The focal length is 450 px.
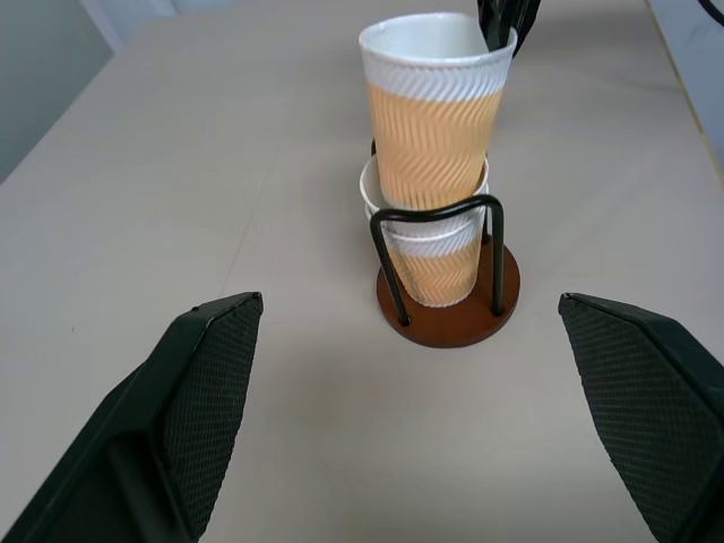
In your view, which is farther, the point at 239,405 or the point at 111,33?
the point at 111,33

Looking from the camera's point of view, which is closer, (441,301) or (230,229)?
(441,301)

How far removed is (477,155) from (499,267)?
0.256 feet

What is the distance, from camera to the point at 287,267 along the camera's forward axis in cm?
37.8

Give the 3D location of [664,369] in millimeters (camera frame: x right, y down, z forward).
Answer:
(47, 15, 68)

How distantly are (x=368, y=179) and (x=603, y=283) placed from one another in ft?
0.59

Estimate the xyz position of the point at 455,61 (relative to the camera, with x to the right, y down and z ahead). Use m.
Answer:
(0.035, -0.081, 0.169)

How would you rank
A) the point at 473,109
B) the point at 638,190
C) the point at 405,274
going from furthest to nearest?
1. the point at 638,190
2. the point at 405,274
3. the point at 473,109

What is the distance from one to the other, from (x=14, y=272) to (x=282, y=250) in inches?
12.14

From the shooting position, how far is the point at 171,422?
2.45 inches

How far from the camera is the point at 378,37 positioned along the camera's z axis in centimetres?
20.7

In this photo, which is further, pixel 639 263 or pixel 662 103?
pixel 662 103

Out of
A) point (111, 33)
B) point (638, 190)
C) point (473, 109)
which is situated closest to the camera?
point (473, 109)

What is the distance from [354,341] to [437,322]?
6.1cm

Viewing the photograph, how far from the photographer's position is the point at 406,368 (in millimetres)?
303

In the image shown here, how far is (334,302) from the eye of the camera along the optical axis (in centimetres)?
34.5

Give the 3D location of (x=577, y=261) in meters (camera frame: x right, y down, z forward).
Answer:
(0.154, -0.008, 0.318)

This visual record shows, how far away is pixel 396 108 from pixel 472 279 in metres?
0.14

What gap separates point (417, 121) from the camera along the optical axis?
192 mm

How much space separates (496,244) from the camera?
247 millimetres

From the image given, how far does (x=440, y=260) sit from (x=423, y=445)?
0.370ft

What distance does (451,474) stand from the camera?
0.844 feet

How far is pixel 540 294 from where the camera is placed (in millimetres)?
311
